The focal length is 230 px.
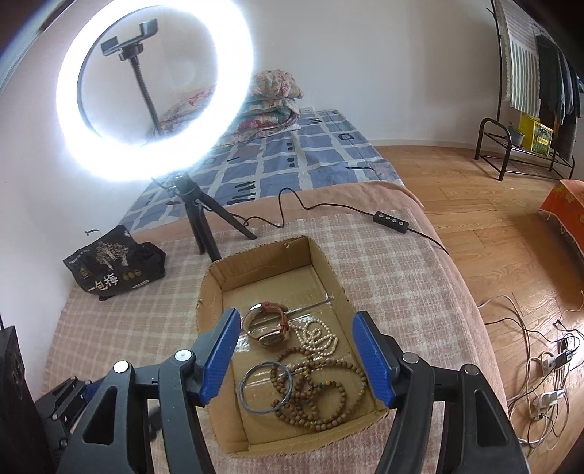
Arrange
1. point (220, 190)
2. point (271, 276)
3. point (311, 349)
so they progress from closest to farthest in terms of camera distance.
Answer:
point (311, 349) → point (271, 276) → point (220, 190)

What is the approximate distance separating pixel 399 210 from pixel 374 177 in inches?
6.72

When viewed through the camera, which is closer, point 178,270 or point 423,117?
point 178,270

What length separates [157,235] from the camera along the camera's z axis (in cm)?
51.6

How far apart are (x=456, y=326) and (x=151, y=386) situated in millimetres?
331

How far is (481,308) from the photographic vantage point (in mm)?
535

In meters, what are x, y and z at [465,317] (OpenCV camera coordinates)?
(0.249, 0.093, 0.247)

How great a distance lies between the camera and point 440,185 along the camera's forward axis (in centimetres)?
102.2

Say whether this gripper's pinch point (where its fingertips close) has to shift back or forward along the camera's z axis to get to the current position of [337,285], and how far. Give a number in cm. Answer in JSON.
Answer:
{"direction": "forward", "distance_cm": 13.4}

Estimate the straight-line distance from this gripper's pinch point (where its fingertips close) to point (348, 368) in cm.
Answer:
15.7

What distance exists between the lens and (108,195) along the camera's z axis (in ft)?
2.10

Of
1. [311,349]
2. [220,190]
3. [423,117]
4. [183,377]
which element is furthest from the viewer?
[423,117]

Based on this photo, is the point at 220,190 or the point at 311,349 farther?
the point at 220,190

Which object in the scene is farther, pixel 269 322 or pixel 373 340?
pixel 269 322

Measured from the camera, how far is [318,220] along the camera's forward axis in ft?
1.43

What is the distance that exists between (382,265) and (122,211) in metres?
0.96

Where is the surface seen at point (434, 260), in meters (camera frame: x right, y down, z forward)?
(0.233, 0.011, 0.319)

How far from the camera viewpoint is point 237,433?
185 millimetres

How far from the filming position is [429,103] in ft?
3.72

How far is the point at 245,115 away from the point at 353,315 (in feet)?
3.28

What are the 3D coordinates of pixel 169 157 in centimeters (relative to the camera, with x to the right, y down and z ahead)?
(-15.5, -12.0, 23.0)

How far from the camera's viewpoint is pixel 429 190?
100.2cm

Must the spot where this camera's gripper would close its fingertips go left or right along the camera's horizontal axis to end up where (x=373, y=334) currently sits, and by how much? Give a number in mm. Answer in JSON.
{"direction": "right", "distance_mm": 34}

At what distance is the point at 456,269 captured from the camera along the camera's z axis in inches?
12.56

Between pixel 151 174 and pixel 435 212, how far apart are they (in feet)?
3.49

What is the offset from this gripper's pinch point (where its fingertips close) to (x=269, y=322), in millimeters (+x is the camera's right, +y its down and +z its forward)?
(-34, 59, 170)

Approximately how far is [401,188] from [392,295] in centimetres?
30.4
